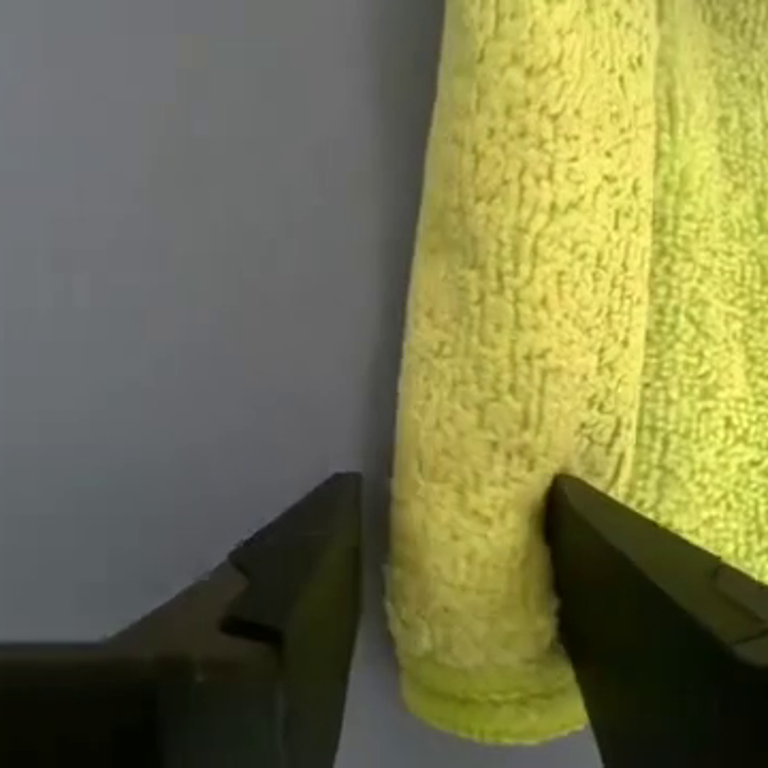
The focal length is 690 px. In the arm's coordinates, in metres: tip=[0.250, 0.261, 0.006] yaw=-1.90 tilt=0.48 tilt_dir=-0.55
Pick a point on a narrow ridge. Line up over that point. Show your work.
Narrow ridge: at (519, 321)
Spot straight below the gripper: (447, 504)
Offset right in the picture ≈ 0.008 m
Offset up in the picture ≈ 0.026 m
Picture right, in the arm's axes = (cos(yaw), sin(yaw)) = (cos(-1.90), sin(-1.90)) = (-0.323, -0.946)
Picture up, in the arm's axes = (-sin(yaw), cos(yaw)) = (0.946, -0.323)
Move = offset right × picture right + offset up × picture up = 0.008 × (-0.323, -0.946) + 0.026 × (0.946, -0.323) = (0.022, -0.016) m
New position = tip + move = (0.250, 0.261) + (0.022, -0.016) = (0.272, 0.245) m
Length of the move = √(0.022² + (-0.016)²) = 0.027 m
Lined up to begin with (within 0.02 m)? 0.027 ≥ 0.02, so no
